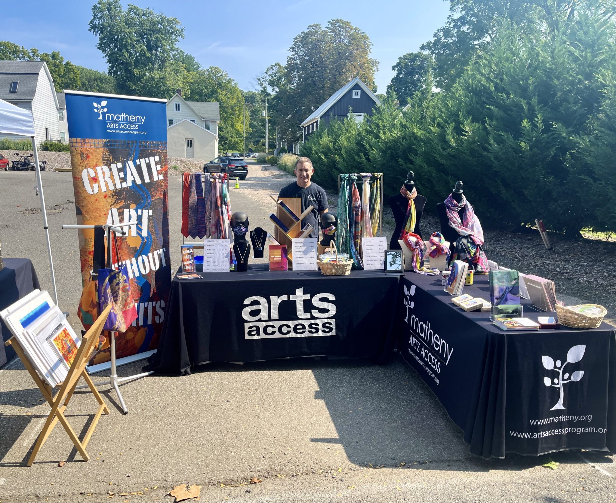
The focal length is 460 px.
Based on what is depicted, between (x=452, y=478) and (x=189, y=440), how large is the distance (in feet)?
5.96

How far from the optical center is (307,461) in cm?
309

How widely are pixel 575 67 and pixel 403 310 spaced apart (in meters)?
7.02

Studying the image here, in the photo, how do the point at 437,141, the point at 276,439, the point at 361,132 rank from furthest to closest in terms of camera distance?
the point at 361,132, the point at 437,141, the point at 276,439

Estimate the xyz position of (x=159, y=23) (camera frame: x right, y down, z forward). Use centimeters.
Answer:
(-1923, -2960, 5981)

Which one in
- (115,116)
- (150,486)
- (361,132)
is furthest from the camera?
(361,132)

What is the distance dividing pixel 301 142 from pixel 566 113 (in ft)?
120

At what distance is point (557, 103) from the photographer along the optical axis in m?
8.90

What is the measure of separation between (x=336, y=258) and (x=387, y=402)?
1394mm

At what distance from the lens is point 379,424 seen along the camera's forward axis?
353 cm

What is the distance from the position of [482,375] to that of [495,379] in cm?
9

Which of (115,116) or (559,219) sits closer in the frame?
(115,116)

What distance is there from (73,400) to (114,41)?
6484 centimetres

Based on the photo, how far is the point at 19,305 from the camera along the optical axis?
2.98 metres

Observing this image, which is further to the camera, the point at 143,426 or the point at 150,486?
the point at 143,426

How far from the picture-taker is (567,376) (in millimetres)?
3039

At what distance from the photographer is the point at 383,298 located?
452 centimetres

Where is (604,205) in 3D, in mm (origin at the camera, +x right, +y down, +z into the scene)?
(5100, -791, 7918)

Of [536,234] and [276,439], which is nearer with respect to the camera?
[276,439]

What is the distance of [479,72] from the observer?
1095 centimetres

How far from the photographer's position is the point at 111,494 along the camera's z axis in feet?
9.04

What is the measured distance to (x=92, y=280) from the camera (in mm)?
3814

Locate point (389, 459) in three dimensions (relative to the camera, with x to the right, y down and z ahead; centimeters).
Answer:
(55, 140, 310)
